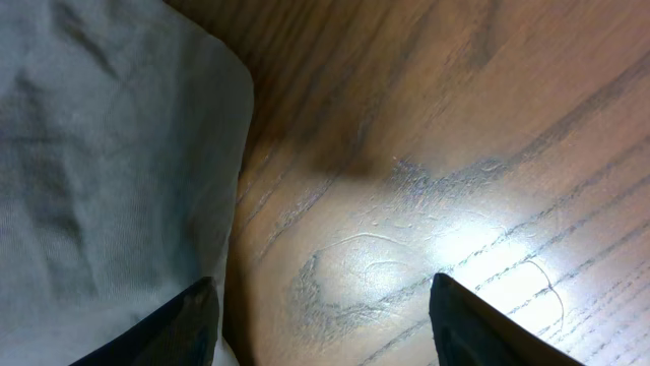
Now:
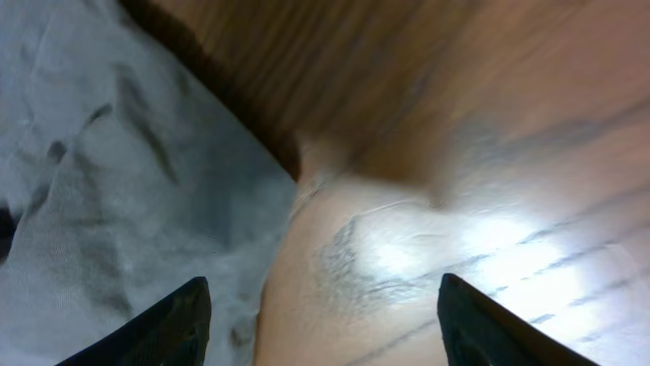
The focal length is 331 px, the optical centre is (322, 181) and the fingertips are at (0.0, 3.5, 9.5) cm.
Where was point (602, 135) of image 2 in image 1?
[509, 171]
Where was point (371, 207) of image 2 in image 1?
[330, 242]
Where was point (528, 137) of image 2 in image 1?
[451, 176]
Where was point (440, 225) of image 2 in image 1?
[391, 253]
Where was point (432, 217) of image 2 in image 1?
[384, 246]
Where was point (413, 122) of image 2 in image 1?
[359, 166]
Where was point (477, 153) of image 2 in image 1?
[414, 189]
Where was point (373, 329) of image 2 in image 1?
[343, 353]
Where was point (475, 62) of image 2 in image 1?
[404, 115]
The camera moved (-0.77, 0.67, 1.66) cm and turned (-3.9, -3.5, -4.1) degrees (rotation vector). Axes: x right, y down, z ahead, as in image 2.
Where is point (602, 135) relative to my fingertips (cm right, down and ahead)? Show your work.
Match in image 1: (509, 171)
Lens distortion: small
Corrected for the turn = (509, 171) rotated by (3.9, 3.5, 4.1) degrees = (538, 162)
Disparity in x = 538 - 602 = -64 px
Pixels from centre = 538 - 322 = 216 px
Depth = (focal length × move right - pixels from centre × move ahead) / disparity = (331 × (-0.77) - 216 × 1.66) / (-64) = (-254.87 - 358.56) / (-64) = -613.43 / (-64) = 9.6 cm
Right of the camera ≈ 8.3 cm
Down from the camera ≈ -1.3 cm
From the fingertips = (right, down, depth) - fingertips = (8.3, -1.3, 9.6) - (0.0, 3.5, 9.5) = (8.3, -4.8, 0.1) cm
Between the fingers? no
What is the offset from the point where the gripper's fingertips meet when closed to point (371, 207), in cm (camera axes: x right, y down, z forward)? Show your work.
Match in image 1: (330, 242)
Lens distortion: small
Corrected for the turn = (330, 242) rotated by (3.9, 3.5, 4.1) degrees = (347, 220)
Disparity in x = 347 - 371 = -24 px
Pixels from centre = 347 - 322 = 25 px
Depth = (focal length × move right - pixels from centre × move ahead) / disparity = (331 × (-0.77) - 25 × 1.66) / (-24) = (-254.87 - 41.5) / (-24) = -296.37 / (-24) = 12.3 cm
Right of the camera = (x - centre x) × depth / focal length = (371 - 322) × 12.3 / 331 = 1.8 cm
Down from the camera = (y - centre y) × depth / focal length = (207 - 181) × 12.3 / 331 = 1.0 cm
From the fingertips = (right, down, depth) - fingertips = (1.8, 1.0, 12.3) - (0.0, 3.5, 9.5) = (1.8, -2.5, 2.8) cm
Between the fingers? no
